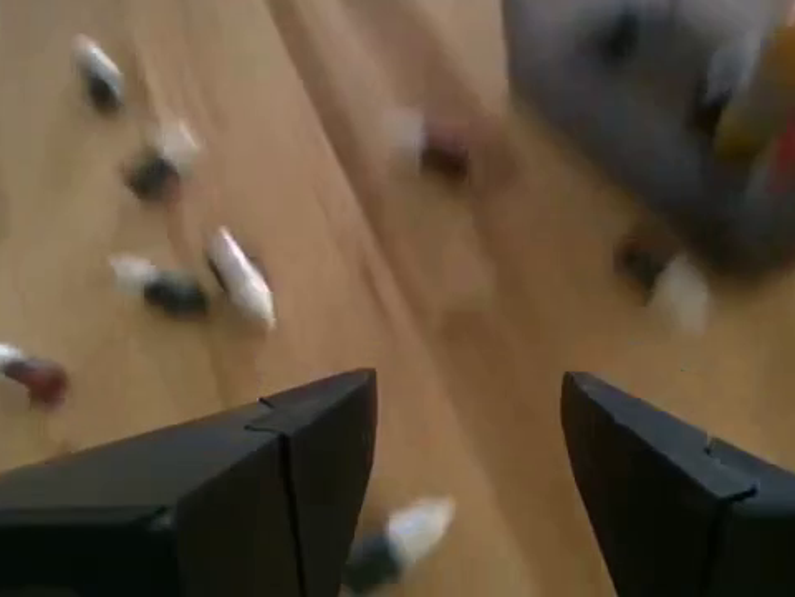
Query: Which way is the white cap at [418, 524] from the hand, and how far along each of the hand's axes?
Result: Left by 1.4 centimetres, down by 10.8 centimetres and forward by 7.6 centimetres.
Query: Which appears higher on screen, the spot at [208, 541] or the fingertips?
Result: The fingertips.
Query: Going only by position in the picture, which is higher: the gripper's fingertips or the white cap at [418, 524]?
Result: The gripper's fingertips.
